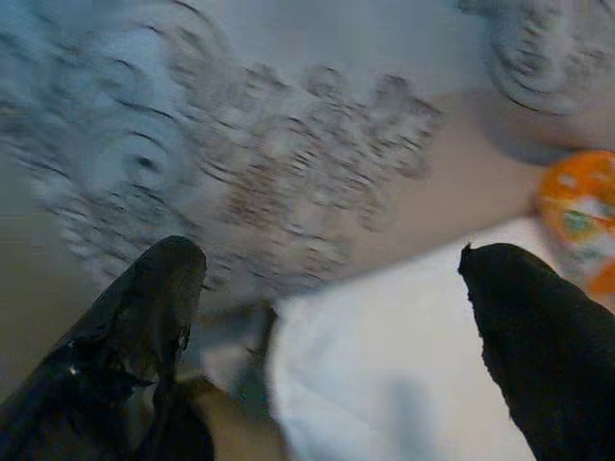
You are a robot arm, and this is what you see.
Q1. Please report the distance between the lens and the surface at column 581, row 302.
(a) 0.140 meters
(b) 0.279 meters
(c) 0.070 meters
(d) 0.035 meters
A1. c

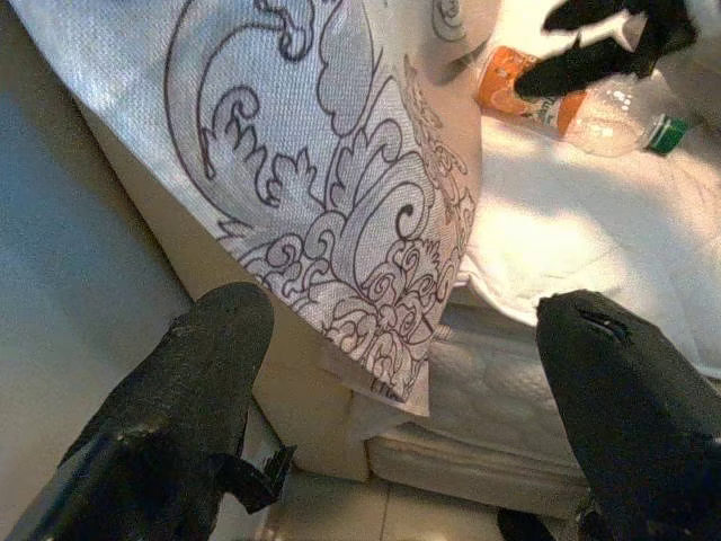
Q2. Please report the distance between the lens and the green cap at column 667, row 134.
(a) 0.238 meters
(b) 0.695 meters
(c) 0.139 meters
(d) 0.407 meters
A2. d

